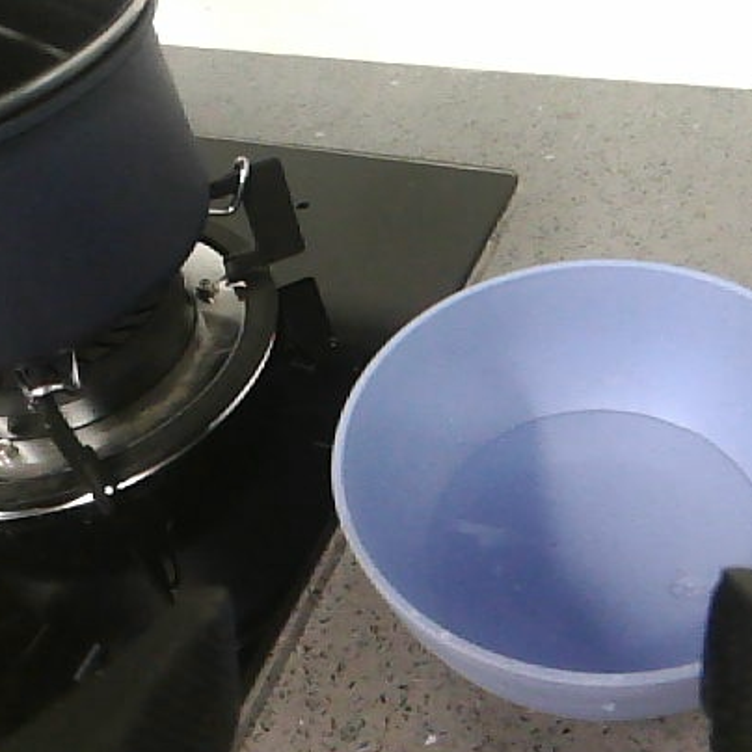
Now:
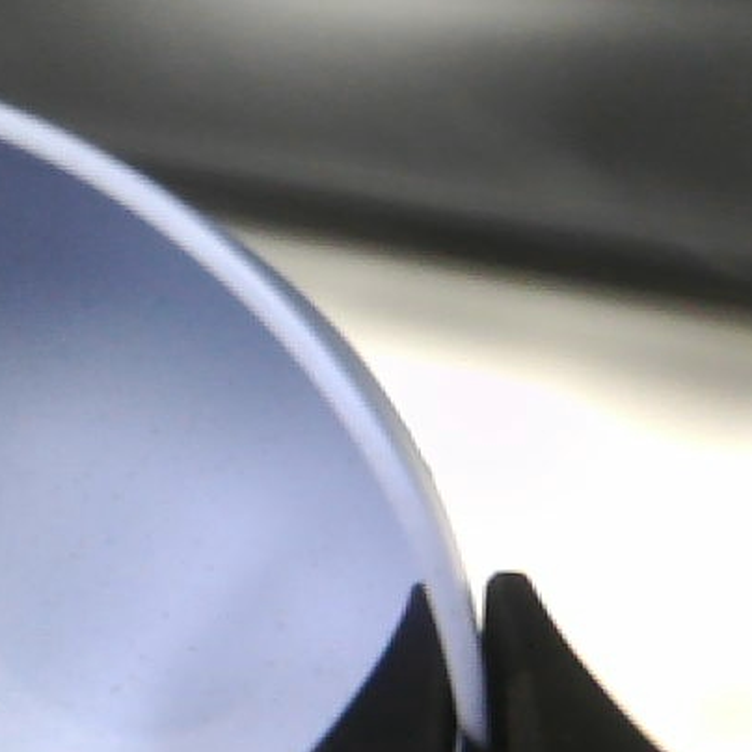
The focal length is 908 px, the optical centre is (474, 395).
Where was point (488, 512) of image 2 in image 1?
out of view
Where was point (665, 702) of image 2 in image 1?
out of view
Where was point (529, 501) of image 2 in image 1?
out of view
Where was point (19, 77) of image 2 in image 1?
out of view
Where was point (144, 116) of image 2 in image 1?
out of view
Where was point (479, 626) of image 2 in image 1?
on the gripper
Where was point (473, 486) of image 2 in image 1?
out of view
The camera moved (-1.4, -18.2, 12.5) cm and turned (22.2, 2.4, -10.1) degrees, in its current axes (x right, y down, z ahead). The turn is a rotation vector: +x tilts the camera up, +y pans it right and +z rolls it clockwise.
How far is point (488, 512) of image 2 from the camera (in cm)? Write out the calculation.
Match in image 1: out of view, so can't triangulate
Depth by eye ≈ 39.2 cm
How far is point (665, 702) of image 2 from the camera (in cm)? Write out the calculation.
Match in image 1: out of view, so can't triangulate
Depth by eye ≈ 39.4 cm
